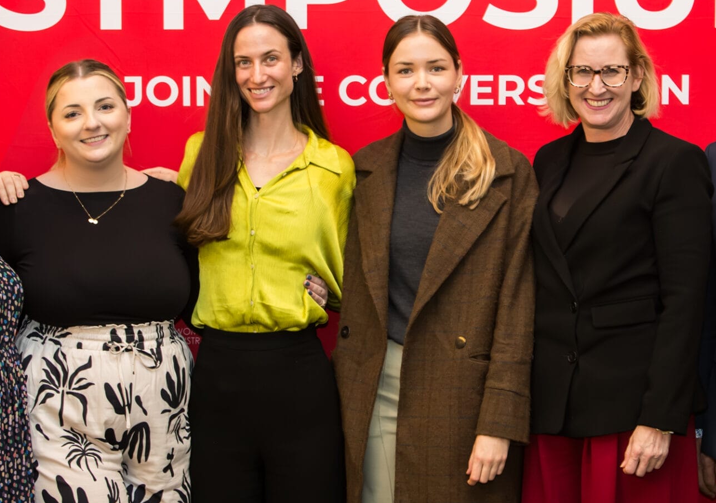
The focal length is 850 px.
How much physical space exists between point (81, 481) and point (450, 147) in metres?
1.54

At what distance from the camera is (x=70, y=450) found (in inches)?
105

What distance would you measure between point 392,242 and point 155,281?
2.53 feet

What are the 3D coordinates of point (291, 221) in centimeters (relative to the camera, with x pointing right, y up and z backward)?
(-22, 10, -278)

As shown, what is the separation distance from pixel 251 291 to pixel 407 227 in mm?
540

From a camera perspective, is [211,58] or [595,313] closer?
[595,313]

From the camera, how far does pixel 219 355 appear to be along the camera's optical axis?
2759 mm

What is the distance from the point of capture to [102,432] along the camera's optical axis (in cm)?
268

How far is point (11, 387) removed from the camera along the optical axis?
8.63 feet

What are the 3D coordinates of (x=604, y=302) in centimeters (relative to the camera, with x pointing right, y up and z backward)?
(73, -15, -249)

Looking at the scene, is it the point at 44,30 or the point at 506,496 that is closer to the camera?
the point at 506,496

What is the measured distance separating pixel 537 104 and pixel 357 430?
1.58 m

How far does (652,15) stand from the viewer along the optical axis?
341 cm

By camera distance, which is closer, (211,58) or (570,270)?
(570,270)

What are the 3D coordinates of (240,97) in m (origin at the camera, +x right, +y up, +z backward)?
(-0.41, 0.54, -2.98)

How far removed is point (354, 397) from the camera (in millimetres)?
2737

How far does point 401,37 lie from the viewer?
277 cm

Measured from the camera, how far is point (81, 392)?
267 centimetres

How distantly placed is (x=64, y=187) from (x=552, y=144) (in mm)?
1646

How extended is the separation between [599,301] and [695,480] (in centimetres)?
63

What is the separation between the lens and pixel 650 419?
239 centimetres
